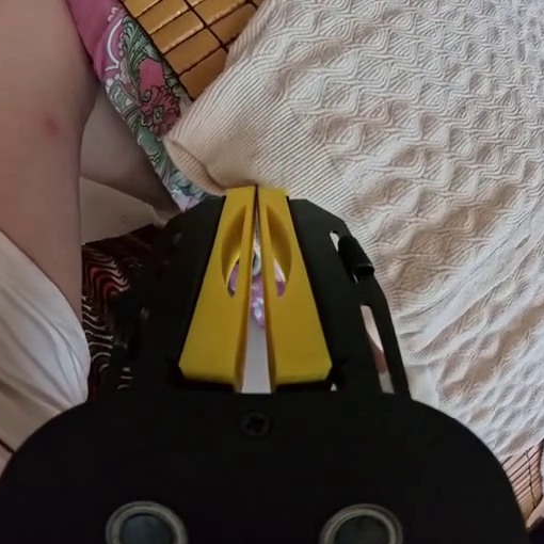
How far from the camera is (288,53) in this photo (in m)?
0.130

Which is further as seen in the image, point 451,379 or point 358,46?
point 451,379

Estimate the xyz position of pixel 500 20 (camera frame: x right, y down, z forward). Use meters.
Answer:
(0.180, -0.169, 0.130)

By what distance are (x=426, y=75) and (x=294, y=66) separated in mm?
83

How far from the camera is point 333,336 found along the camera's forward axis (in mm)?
72

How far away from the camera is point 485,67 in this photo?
0.139 metres

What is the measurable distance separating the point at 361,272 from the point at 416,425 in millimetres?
44

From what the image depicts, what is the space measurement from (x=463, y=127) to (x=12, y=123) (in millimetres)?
290

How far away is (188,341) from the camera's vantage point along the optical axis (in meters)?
0.069

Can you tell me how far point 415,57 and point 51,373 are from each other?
302 mm

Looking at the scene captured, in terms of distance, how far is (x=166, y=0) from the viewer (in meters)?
0.129

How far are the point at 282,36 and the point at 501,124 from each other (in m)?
0.154

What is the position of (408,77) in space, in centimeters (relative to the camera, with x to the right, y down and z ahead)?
(8.3, -10.8, 13.9)

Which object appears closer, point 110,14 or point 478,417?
point 110,14

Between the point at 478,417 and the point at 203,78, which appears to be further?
the point at 478,417

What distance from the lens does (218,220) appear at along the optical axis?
9.6cm

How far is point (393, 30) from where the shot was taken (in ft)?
0.432

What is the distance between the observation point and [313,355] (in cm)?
6.9

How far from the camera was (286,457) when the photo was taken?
0.050 metres

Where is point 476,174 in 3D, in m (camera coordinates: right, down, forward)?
(0.126, -0.051, 0.152)

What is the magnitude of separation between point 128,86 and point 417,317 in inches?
9.26
